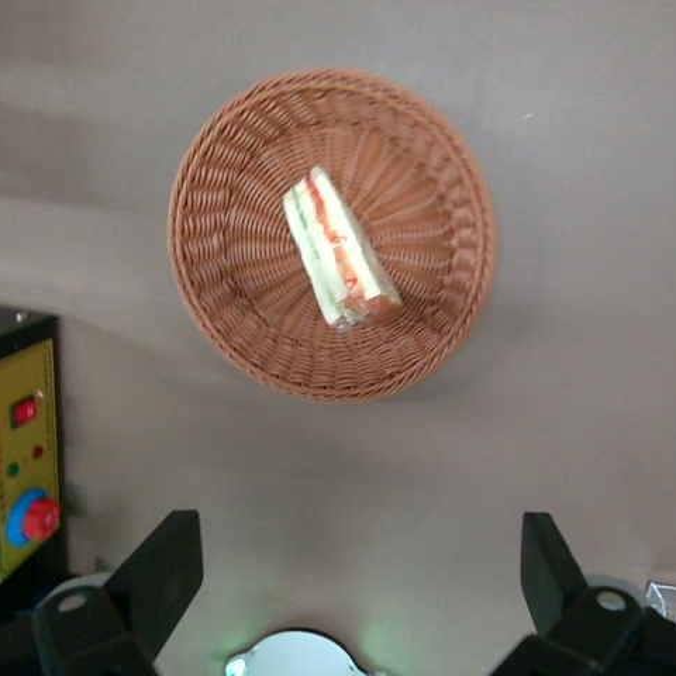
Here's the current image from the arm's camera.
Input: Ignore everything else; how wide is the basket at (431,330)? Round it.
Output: I'd say 29 cm.
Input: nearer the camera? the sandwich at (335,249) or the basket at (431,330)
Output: That would be the sandwich.
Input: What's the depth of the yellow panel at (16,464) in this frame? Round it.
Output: I'd say 53 cm.
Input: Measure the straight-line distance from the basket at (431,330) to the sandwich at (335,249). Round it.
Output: Looks like 13 cm.
